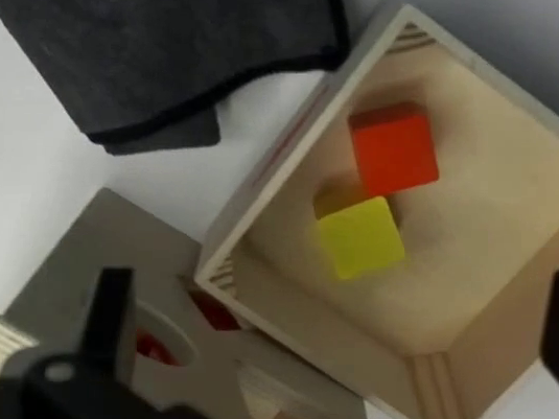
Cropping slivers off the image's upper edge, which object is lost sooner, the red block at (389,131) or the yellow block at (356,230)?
The red block.
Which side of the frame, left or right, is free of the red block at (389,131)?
Left.
